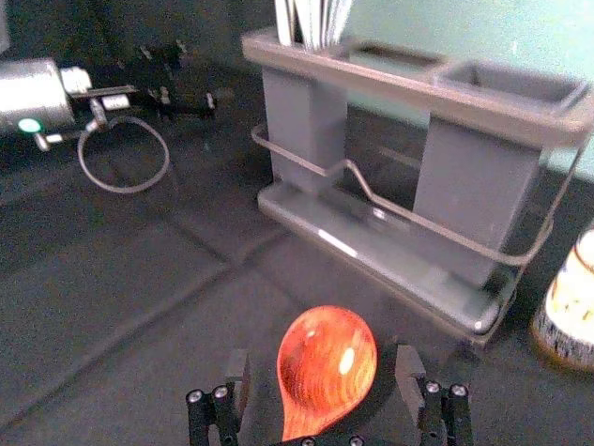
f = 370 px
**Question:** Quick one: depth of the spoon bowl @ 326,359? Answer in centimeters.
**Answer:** 23.0

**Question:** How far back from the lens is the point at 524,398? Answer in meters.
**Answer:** 0.227

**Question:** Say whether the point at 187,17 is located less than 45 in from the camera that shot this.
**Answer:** yes

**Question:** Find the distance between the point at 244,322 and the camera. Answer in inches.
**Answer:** 11.1

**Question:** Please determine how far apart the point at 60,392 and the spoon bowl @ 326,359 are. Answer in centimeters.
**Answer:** 18.3

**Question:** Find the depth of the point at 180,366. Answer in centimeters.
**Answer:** 25.8

